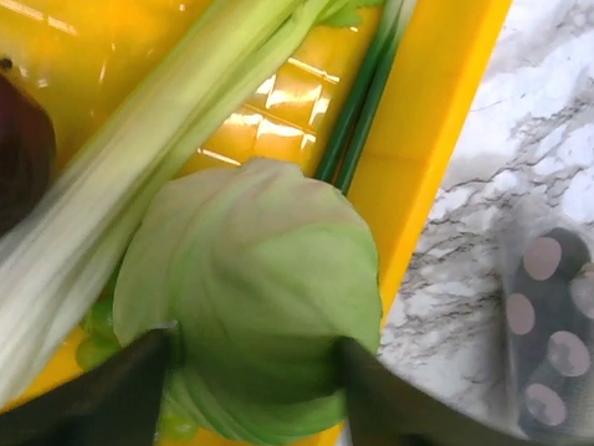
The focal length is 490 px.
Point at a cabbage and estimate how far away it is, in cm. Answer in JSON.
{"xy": [251, 254], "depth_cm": 13.9}
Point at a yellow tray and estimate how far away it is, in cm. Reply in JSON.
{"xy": [81, 42], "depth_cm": 20.5}
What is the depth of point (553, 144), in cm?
33.2
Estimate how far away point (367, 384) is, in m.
0.111
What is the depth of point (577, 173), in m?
0.349
